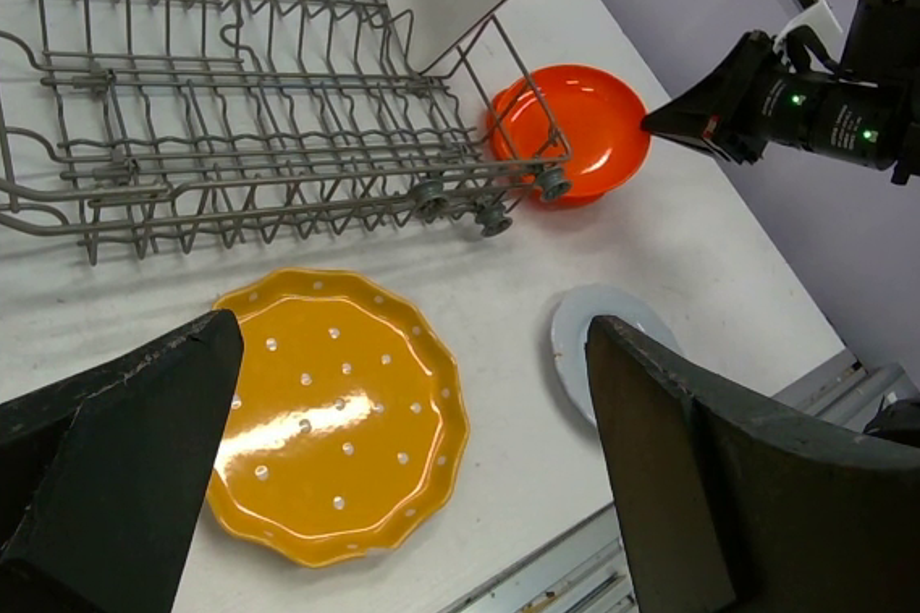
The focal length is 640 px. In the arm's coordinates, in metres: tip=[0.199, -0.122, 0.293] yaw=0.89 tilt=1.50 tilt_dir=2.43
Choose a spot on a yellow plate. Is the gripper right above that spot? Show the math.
Yellow plate: pixel (350, 427)
Where the gripper would land: (202, 541)
Offset right in the picture ≈ 0.078 m
Offset up in the picture ≈ 0.077 m
Picture right, in the arm's axes = (cos(yaw), sin(yaw)) = (cos(0.89), sin(0.89)) = (0.629, 0.777)
Picture up, in the arm's axes = (-sin(yaw), cos(yaw)) = (-0.777, 0.629)
Move = offset right × picture right + offset up × picture up = 0.078 × (0.629, 0.777) + 0.077 × (-0.777, 0.629) = (-0.011, 0.109) m
Goal = tip + move = (0.199, -0.122) + (-0.011, 0.109) = (0.188, -0.013) m
Length of the move = √((-0.011)² + 0.109²) = 0.110 m
Lined up (within 0.02 m)? 0.110 ≥ 0.02, so no
